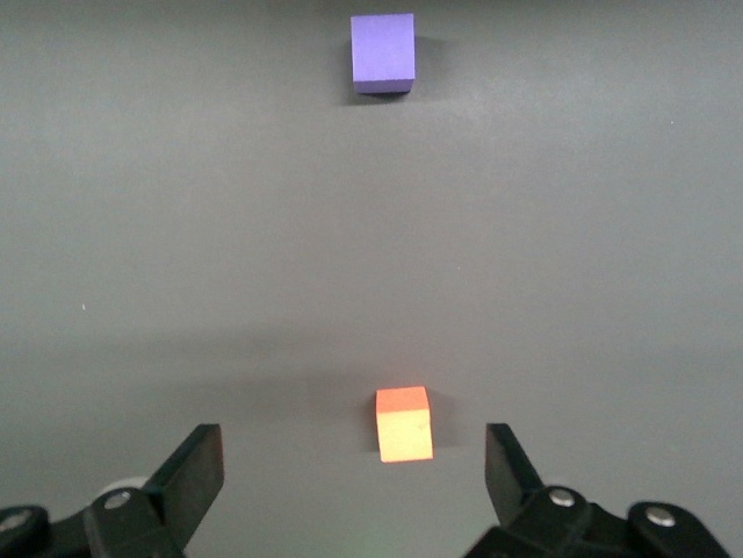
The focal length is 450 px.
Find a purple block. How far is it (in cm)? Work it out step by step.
Location: (383, 40)
Endpoints: (352, 55), (413, 52)
Size in pixels = sqrt((413 - 352)^2 + (55 - 52)^2) = 61 px
True size ≈ 6.0 cm
Depth = focal length * true size / size in pixels = 450 * 6.0 / 61 = 44.3 cm
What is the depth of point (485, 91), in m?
0.494
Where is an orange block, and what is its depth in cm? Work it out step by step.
Location: (403, 412)
Endpoints: (401, 388), (406, 460)
Size in pixels = sqrt((406 - 401)^2 + (460 - 388)^2) = 72 px
True size ≈ 8.3 cm
Depth = focal length * true size / size in pixels = 450 * 8.3 / 72 = 51.9 cm
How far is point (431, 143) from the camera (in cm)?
50.6
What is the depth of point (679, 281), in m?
0.533
